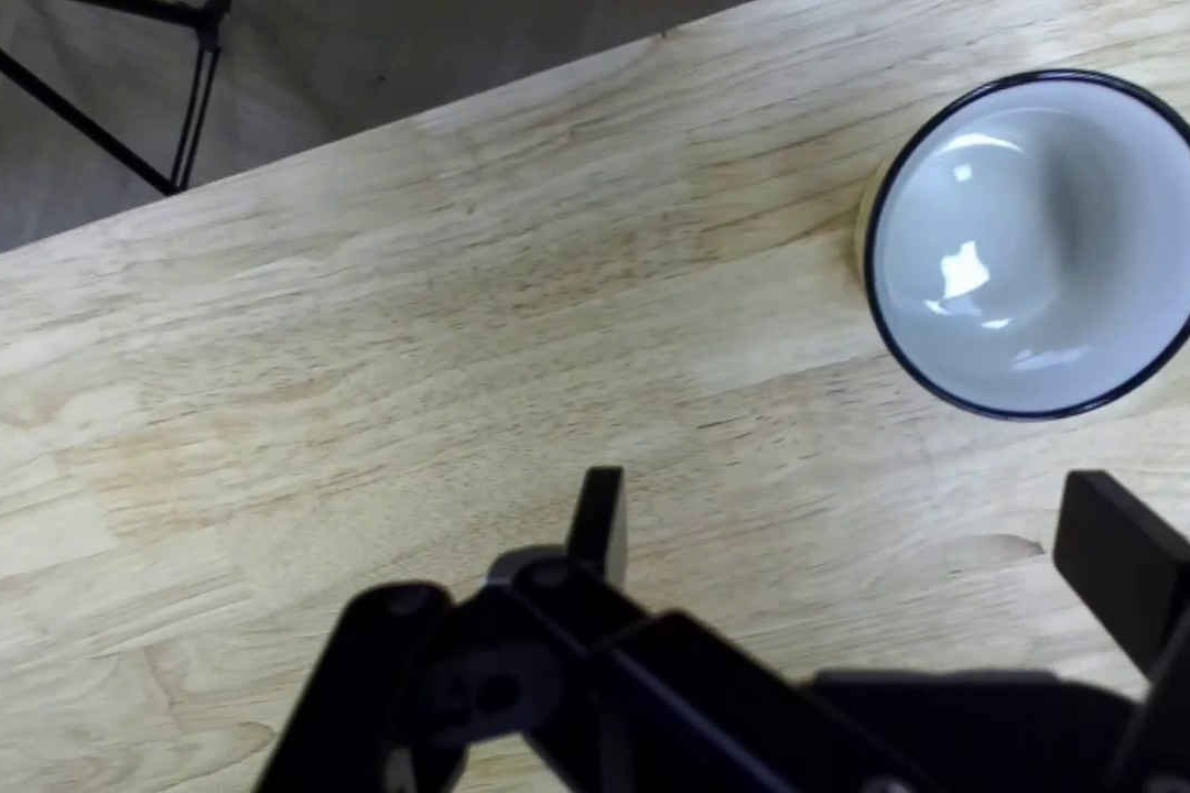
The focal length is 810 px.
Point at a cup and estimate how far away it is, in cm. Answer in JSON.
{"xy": [1044, 248], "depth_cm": 29.8}
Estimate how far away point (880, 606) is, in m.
0.351
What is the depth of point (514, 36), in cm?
96.3
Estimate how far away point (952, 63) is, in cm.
29.1
